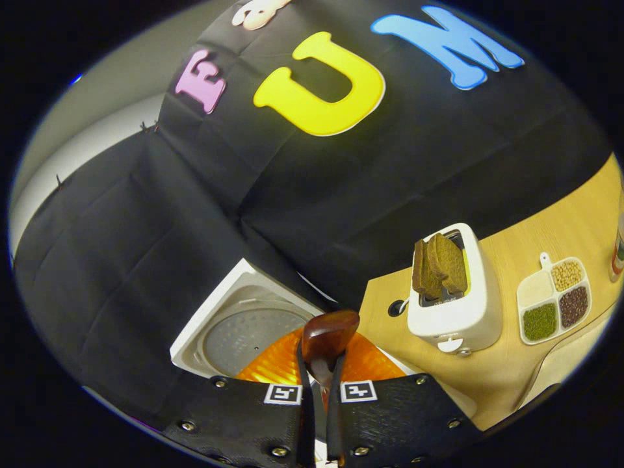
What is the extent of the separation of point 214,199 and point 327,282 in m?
0.53

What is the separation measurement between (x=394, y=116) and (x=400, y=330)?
0.56 metres

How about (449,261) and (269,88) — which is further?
(269,88)

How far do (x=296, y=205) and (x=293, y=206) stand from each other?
0.01m

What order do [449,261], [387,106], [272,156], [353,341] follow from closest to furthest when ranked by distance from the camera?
[353,341] < [449,261] < [387,106] < [272,156]

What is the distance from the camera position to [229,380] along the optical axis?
62 mm

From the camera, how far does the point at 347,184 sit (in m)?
0.53

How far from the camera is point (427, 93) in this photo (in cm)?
29.6

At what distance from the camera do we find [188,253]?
783mm

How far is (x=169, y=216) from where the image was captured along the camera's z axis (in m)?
0.74

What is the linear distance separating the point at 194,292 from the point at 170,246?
263 millimetres

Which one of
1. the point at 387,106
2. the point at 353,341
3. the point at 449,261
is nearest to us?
the point at 353,341

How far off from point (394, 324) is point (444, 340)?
25.5 cm

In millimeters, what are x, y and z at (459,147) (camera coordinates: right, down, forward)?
(326, -222, 340)

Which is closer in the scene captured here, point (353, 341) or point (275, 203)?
point (353, 341)

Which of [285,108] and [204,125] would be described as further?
[204,125]

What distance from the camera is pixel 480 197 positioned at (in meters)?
0.38

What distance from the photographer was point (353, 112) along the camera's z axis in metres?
0.40

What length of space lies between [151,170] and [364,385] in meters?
1.06

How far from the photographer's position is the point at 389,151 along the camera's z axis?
0.43m

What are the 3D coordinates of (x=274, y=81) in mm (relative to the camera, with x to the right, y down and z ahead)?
(-102, -454, 401)

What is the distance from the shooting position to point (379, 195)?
515 mm

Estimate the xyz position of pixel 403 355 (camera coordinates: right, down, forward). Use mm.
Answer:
(200, 304, 353)
